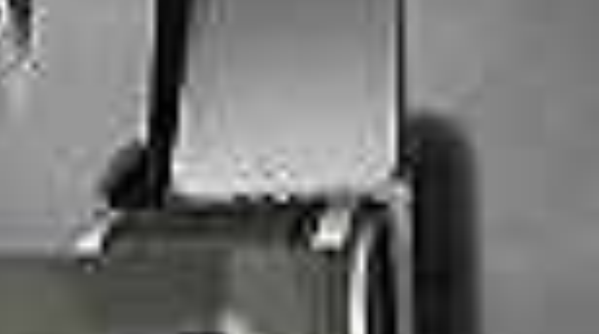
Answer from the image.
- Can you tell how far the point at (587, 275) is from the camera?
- The camera is 37.8 cm from the point at (587, 275).
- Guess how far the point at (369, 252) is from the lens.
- About 35.7 cm from the camera.
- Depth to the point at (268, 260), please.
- 30.1 cm from the camera.
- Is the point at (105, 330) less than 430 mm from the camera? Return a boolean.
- true
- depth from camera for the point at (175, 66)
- 55.2 cm, roughly.
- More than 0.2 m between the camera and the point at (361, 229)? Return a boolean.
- true
